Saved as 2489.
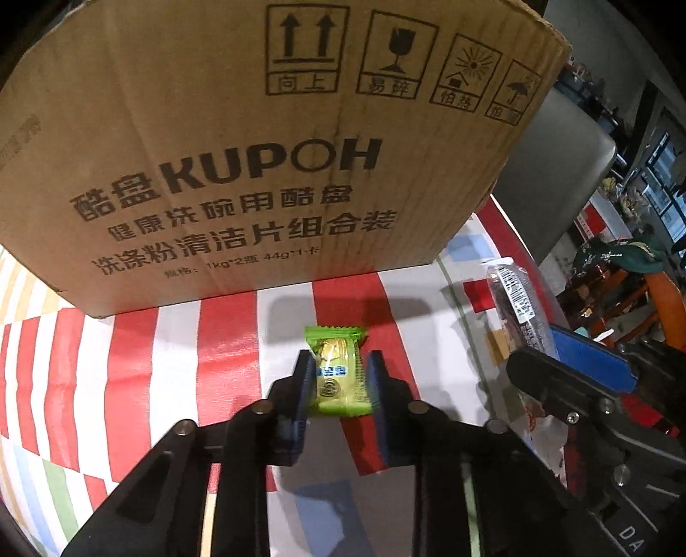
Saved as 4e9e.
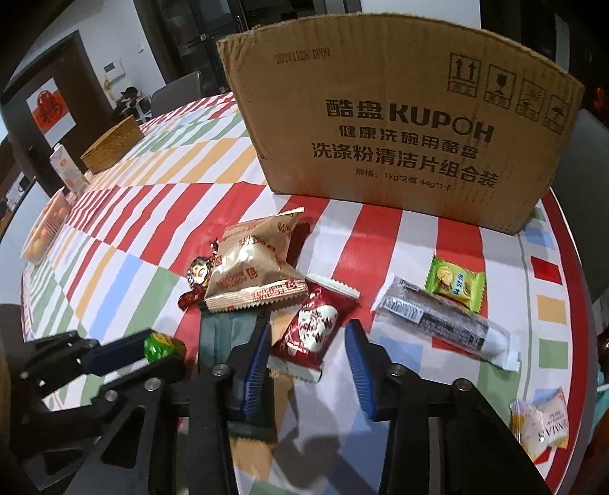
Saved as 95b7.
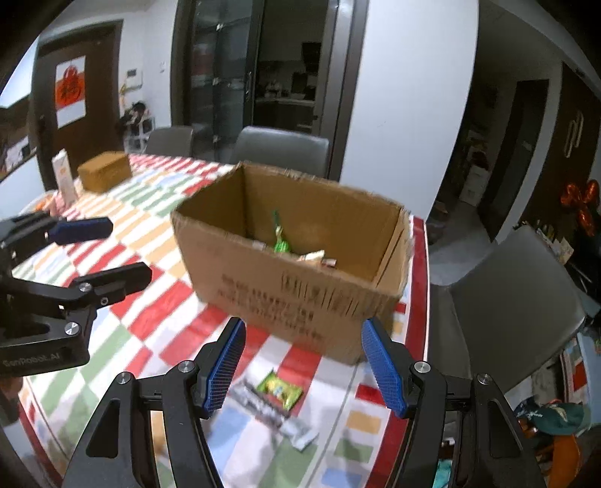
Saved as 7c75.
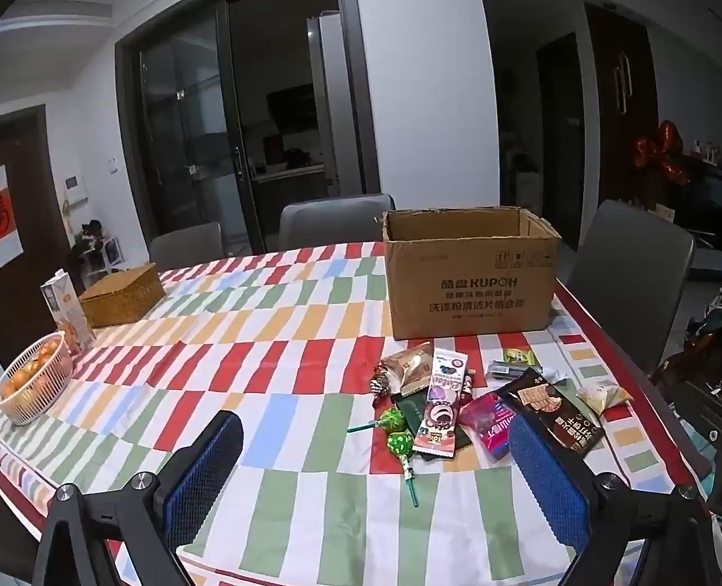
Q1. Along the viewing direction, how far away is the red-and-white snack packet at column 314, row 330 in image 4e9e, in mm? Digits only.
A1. 122

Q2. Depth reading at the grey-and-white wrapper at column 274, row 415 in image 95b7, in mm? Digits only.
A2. 194

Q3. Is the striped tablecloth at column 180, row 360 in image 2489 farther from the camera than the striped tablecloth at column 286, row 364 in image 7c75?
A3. no

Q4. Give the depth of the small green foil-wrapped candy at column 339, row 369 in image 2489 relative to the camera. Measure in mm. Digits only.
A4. 114

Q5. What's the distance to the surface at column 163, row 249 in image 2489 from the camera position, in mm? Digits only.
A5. 86

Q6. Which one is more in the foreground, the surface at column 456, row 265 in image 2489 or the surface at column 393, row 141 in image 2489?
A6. surface at column 393, row 141 in image 2489

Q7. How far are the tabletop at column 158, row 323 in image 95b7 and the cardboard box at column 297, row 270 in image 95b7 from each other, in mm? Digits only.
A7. 231

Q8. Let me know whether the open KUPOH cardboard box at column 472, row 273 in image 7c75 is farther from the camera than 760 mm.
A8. no

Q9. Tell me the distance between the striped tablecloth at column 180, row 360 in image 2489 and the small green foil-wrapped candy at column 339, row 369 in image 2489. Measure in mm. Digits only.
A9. 84

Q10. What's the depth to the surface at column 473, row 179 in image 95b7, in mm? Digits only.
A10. 2446

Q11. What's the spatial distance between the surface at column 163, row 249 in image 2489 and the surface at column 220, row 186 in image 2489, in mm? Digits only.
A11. 40

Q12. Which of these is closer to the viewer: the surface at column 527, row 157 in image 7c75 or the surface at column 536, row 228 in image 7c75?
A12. surface at column 536, row 228 in image 7c75

